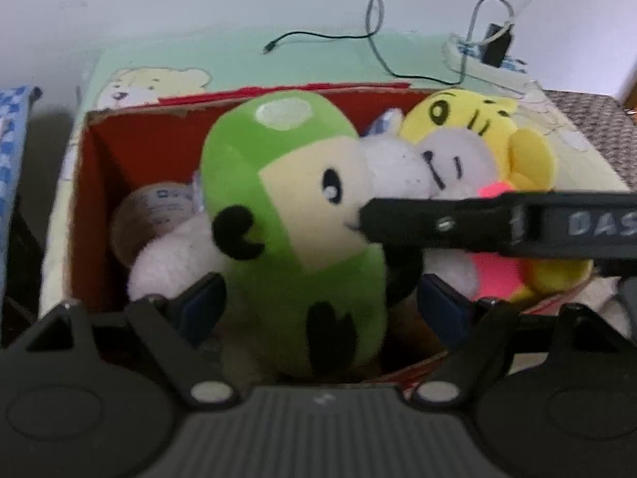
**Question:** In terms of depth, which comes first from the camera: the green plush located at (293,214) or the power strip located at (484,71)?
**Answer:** the green plush

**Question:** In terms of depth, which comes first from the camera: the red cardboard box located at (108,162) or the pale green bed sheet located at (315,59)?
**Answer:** the red cardboard box

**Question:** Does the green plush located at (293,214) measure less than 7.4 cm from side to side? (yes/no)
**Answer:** yes

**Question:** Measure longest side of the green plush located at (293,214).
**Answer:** 11.9 cm

